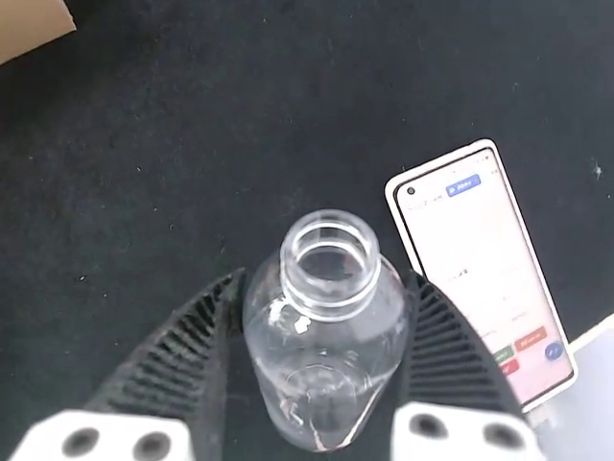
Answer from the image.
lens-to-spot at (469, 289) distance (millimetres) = 255
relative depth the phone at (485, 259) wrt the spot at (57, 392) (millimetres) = 44
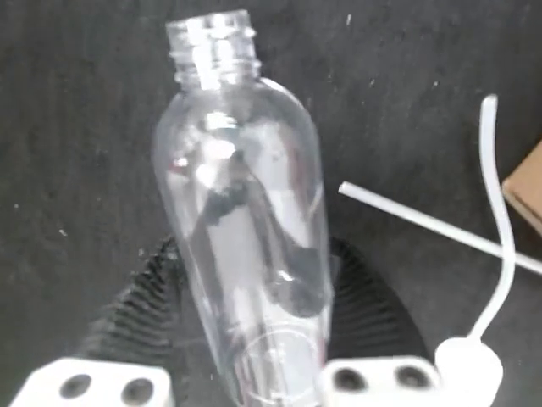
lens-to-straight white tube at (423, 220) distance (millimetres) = 130
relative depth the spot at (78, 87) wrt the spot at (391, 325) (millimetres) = 21
